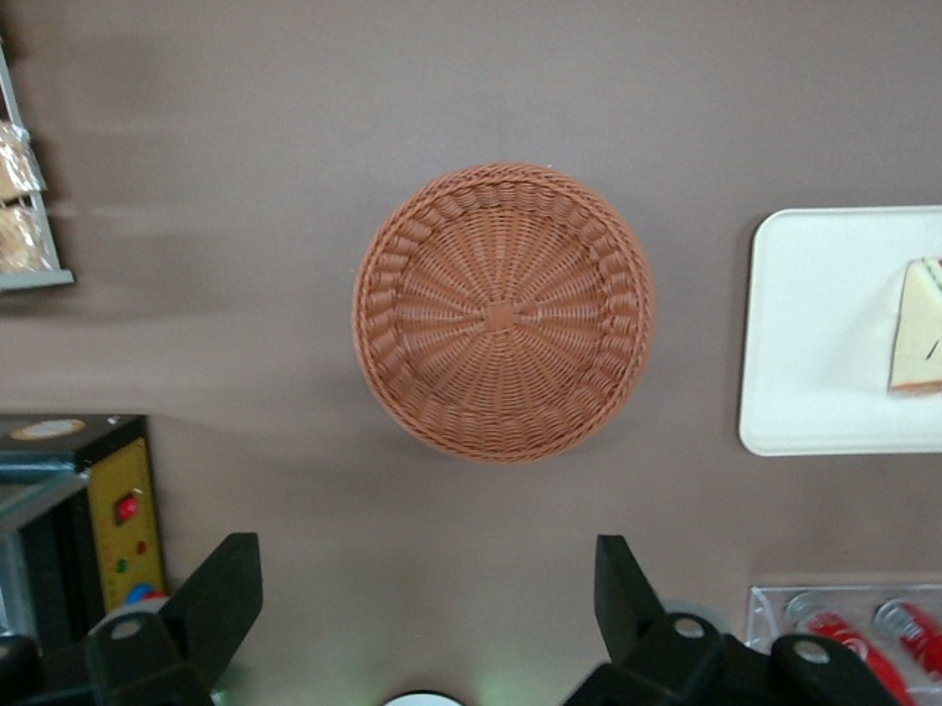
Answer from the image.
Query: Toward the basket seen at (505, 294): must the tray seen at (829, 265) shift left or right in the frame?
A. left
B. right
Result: A.
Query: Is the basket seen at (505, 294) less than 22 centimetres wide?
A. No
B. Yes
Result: A.
